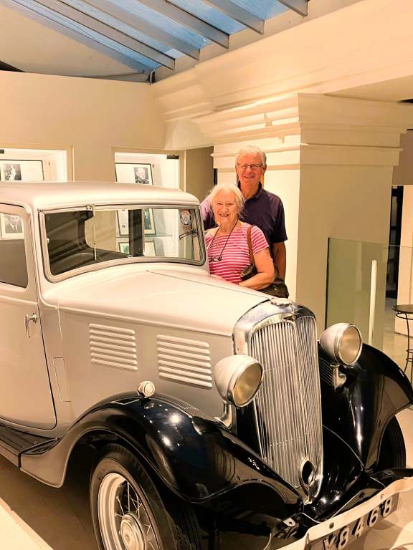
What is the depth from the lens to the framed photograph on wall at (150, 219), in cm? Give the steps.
Edges: (148, 208), (150, 234)
Real span across the view ≈ 14.2 cm
Span in the image = √((150 − 148)² + (234 − 208)²) = 26 px
Focal length ≈ 560 px
Distance from the camera = focal length × real span ÷ span in the image = 560 × 14.2 ÷ 26 = 305.8 cm
